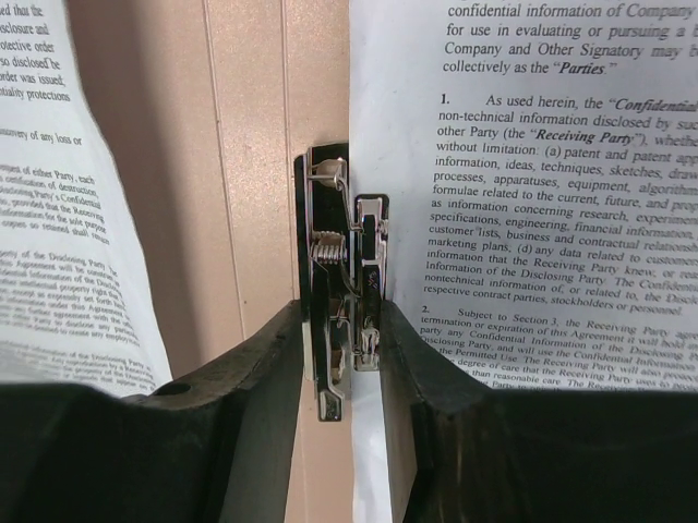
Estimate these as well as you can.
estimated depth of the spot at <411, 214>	13 centimeters
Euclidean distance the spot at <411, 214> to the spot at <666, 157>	7 centimeters
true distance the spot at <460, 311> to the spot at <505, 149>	5 centimeters
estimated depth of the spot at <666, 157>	11 centimeters
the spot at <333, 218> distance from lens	13 centimeters
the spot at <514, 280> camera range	14 centimeters
